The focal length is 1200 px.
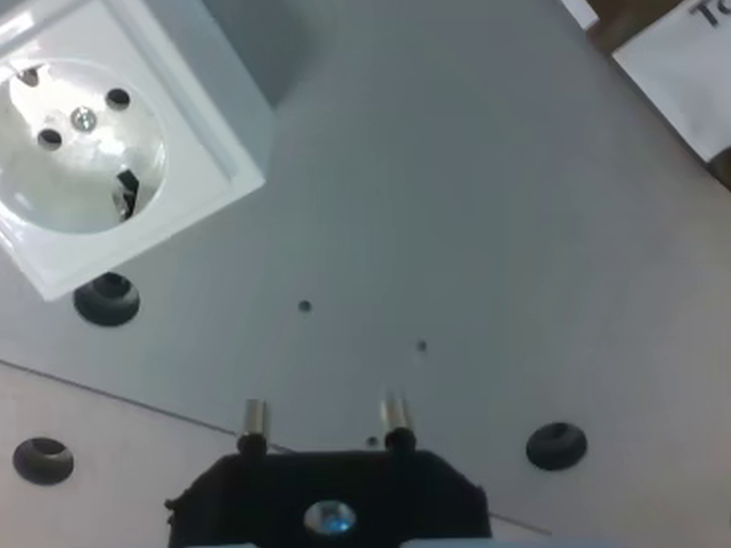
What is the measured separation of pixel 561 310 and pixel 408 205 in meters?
0.05

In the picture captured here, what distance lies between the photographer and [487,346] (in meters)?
0.34

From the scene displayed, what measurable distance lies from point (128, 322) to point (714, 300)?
0.16m

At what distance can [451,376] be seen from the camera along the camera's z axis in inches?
13.76

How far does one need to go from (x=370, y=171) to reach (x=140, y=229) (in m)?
0.07

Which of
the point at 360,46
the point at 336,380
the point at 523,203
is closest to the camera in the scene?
the point at 360,46

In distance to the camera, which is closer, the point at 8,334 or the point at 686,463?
the point at 8,334

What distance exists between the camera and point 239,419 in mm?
352

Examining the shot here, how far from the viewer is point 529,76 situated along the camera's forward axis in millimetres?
307

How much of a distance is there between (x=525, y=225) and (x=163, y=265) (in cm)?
9.6

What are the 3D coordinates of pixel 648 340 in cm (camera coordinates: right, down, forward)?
(7.8, 1.8, 34.7)

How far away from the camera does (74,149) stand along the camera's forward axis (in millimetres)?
275

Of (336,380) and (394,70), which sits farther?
(336,380)

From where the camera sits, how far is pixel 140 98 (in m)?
0.27

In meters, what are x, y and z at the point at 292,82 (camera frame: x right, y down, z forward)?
(-0.018, -0.048, 0.304)

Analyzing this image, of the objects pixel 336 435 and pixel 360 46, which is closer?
pixel 360 46

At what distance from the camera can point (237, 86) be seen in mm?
284

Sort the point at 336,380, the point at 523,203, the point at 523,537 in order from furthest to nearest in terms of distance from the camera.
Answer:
the point at 523,537, the point at 336,380, the point at 523,203

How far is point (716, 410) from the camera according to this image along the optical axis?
0.36m

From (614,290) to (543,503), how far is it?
7.4 centimetres

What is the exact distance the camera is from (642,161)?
0.32 m

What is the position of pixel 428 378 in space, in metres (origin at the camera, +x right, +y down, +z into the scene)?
(0.018, 0.029, 0.349)

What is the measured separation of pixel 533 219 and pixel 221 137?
101 millimetres
